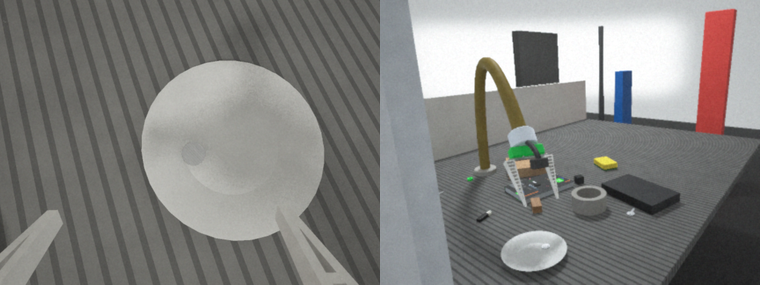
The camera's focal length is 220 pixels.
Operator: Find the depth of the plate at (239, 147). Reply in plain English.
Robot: The camera is separated from the plate at (239, 147) by 19.6 cm.
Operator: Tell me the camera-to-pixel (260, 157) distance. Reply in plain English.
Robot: The camera sees pixel (260, 157) at a depth of 19.5 cm.
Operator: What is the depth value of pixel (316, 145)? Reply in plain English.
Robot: Pixel (316, 145) has a depth from the camera of 18.8 cm.
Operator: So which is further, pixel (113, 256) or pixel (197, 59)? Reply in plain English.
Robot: Looking at pixel (113, 256) and pixel (197, 59), the one further back is pixel (197, 59).
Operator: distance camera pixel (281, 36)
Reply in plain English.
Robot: Pixel (281, 36) sits 23.1 cm from the camera.
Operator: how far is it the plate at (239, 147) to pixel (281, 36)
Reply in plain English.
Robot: A straight line from the plate at (239, 147) to pixel (281, 36) would be 13.2 cm long.
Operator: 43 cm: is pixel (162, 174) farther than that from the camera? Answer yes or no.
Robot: No.
